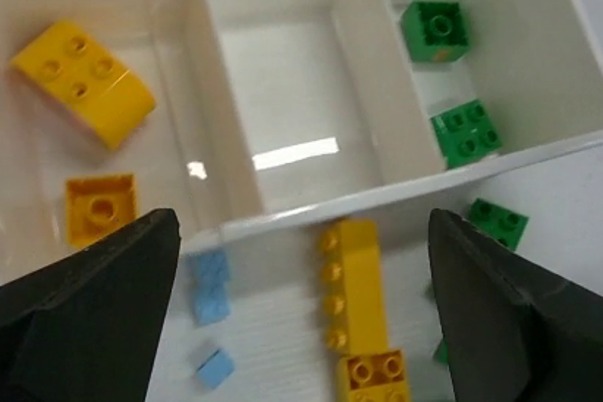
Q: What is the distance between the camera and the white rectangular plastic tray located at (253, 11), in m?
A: 0.324 m
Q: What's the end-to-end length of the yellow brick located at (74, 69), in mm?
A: 58 mm
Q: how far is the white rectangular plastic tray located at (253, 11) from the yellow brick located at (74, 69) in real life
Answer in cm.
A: 10.6 cm
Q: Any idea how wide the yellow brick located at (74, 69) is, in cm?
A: 3.2 cm
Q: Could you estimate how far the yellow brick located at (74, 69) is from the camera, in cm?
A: 26.0 cm
